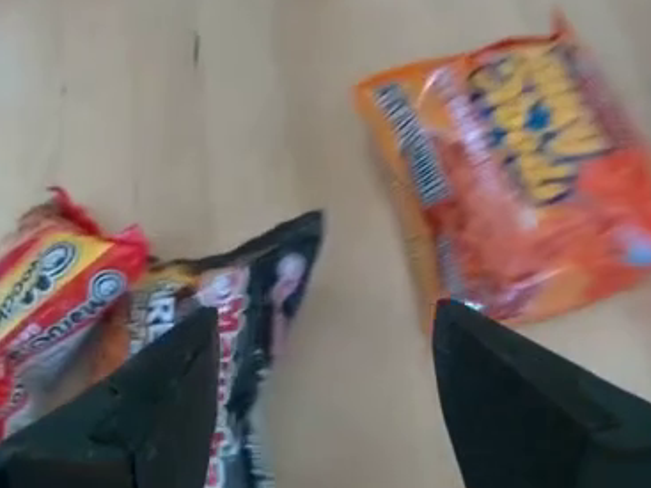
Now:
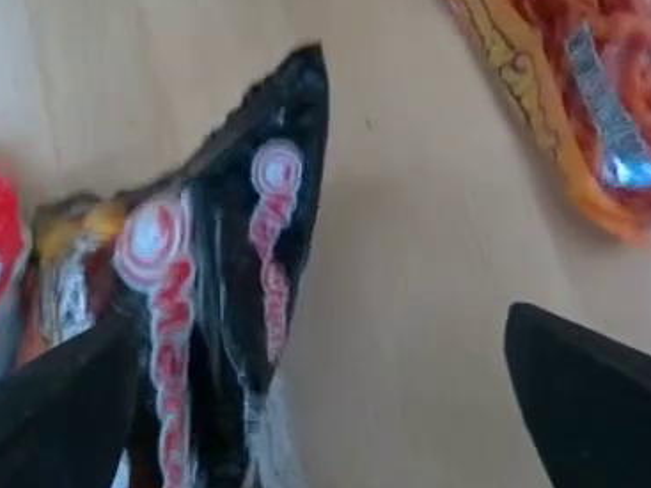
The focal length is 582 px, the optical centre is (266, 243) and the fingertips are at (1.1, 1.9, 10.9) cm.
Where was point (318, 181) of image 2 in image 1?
[313, 280]
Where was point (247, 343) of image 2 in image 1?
[267, 349]
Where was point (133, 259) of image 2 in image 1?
[213, 296]
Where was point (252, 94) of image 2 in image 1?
[280, 226]
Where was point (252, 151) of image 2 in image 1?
[282, 256]
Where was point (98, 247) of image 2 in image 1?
[182, 286]
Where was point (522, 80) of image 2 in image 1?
[419, 250]
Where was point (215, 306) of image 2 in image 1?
[254, 327]
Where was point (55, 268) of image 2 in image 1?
[146, 294]
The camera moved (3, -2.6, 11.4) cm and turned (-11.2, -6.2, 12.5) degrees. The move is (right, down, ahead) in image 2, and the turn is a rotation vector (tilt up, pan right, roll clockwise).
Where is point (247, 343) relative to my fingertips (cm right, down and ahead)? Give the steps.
Match in image 1: (267, 349)
Lens distortion: small
With the camera's turn undone = (267, 349) rotated by (11.2, 6.2, -12.5) degrees = (340, 226)
Shift in y = 226 - 343 = -117 px
Pixels from centre = 226 - 243 = -17 px
Depth = (focal length * move down - pixels from centre * move ahead) / shift = (582 * (-2.6) - (-17) * 11.4) / (-117) = (-1513.2 - (-193.8)) / (-117) = -1319.4 / (-117) = 11.3 cm
Right of the camera = (x - centre x) * depth / focal length = (247 - 266) * 11.3 / 582 = -0.4 cm
Down from the camera = (y - centre y) * depth / focal length = (343 - 243) * 11.3 / 582 = 1.9 cm
Offset = (right, down, depth) - fingertips = (-0.4, 1.9, 11.3) - (1.1, 1.9, 10.9) = (-1.5, 0.0, 0.4) cm
Between the fingers? yes
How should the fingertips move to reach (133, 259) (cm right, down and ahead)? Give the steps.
Match in image 1: (213, 296)
Lens distortion: small
With the camera's turn undone = (213, 296) rotated by (11.2, 6.2, -12.5) degrees = (276, 186)
Shift in x = 276 - 133 = 143 px
Pixels from centre = 276 - 266 = 10 px
Depth = (focal length * move right - pixels from centre * move ahead) / shift = (582 * 3 - 10 * 11.4) / 143 = (1746 - 114) / 143 = 1632 / 143 = 11.4 cm
Right of the camera = (x - centre x) * depth / focal length = (133 - 266) * 11.4 / 582 = -2.6 cm
Down from the camera = (y - centre y) * depth / focal length = (259 - 243) * 11.4 / 582 = 0.3 cm
Offset = (right, down, depth) - fingertips = (-2.6, 0.3, 11.4) - (1.1, 1.9, 10.9) = (-3.7, -1.6, 0.5) cm
Between the fingers? maybe
